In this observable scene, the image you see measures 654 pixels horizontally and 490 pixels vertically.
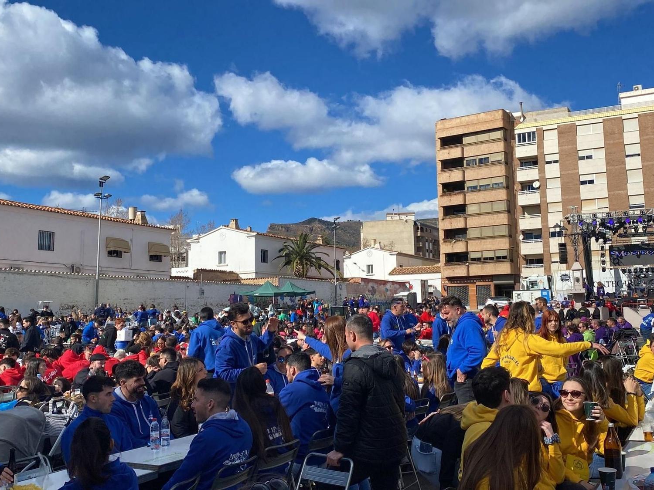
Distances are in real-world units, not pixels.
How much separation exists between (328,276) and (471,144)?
1971cm

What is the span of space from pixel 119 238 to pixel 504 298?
2473 cm

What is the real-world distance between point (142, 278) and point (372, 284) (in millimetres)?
22236

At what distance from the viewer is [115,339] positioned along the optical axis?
15.0 metres

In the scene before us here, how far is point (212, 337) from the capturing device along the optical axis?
7138mm

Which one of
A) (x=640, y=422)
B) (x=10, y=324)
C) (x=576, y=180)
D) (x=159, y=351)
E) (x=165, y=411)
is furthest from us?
(x=576, y=180)

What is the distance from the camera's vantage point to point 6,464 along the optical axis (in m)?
4.44

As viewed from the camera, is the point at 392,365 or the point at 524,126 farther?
the point at 524,126

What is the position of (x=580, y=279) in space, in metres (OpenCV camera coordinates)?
(15.55, 2.14, 34.76)

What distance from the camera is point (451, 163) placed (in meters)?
52.9

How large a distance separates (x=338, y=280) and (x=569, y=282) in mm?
19223

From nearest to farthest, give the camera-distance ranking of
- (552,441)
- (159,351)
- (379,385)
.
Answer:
(552,441), (379,385), (159,351)

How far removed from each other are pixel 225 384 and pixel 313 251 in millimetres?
51380

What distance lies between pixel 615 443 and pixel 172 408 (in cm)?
452

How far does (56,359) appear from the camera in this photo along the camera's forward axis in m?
10.00

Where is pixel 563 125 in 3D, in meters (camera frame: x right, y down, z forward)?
(20.32, -10.24, 48.69)

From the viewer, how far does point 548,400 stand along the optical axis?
3559mm

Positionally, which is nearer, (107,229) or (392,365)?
(392,365)

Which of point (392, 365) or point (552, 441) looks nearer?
point (552, 441)

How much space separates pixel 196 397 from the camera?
3.98 m

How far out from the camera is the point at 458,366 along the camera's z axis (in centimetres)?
623

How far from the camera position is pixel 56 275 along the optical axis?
26.6 m

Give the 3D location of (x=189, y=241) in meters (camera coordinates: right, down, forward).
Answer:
(-12.94, -0.32, 54.09)
